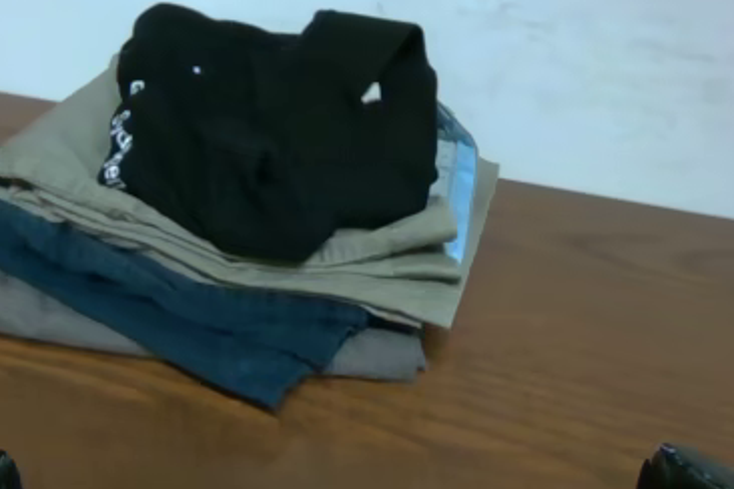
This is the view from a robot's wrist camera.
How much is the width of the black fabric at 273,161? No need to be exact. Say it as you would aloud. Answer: eighteen centimetres
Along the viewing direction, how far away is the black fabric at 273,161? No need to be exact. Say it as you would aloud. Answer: thirty-four centimetres
